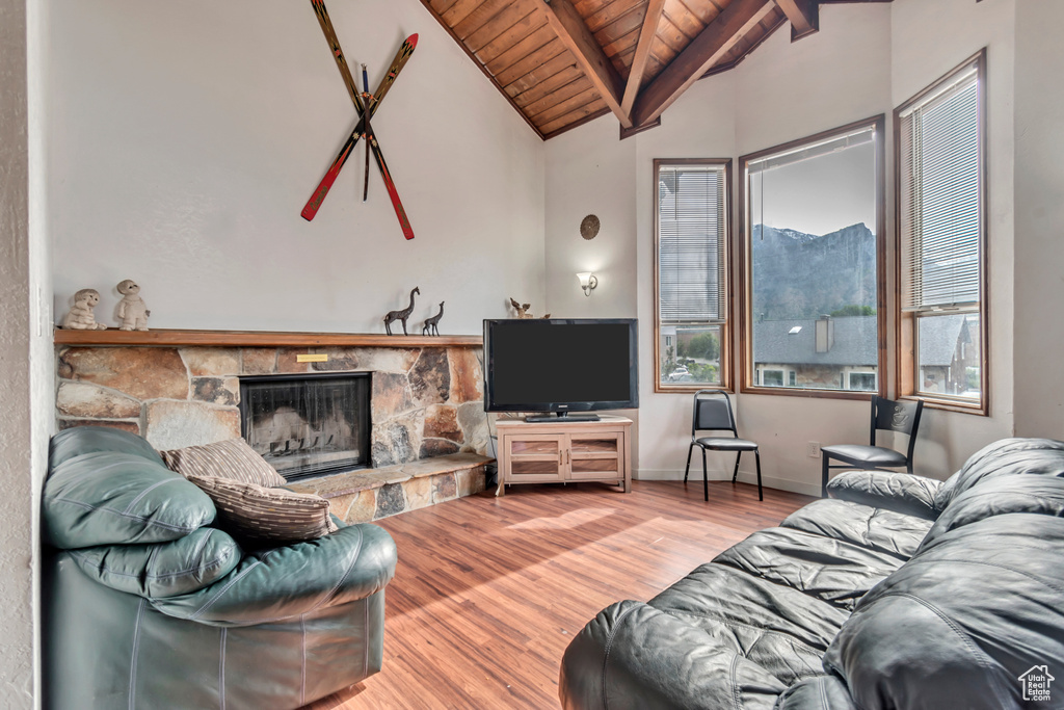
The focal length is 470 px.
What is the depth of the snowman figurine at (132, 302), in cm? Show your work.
Edges: (131, 279), (131, 331)
True size ≈ 25.8 cm
Size in pixels = 331 - 279 = 52 px
Depth = focal length * true size / size in pixels = 470 * 25.8 / 52 = 233.2 cm
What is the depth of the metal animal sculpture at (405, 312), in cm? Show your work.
Edges: (417, 286), (404, 334)
True size ≈ 36.7 cm
Size in pixels = sqrt((417 - 404)^2 + (334 - 286)^2) = 50 px
Depth = focal length * true size / size in pixels = 470 * 36.7 / 50 = 345.0 cm
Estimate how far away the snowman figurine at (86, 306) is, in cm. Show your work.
Edges: (62, 325), (106, 325)
True size ≈ 21.1 cm
Size in pixels = 106 - 62 = 44 px
Depth = focal length * true size / size in pixels = 470 * 21.1 / 44 = 225.4 cm
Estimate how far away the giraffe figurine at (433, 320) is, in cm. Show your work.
Edges: (442, 300), (435, 335)
True size ≈ 28.3 cm
Size in pixels = sqrt((442 - 435)^2 + (335 - 300)^2) = 36 px
Depth = focal length * true size / size in pixels = 470 * 28.3 / 36 = 369.5 cm
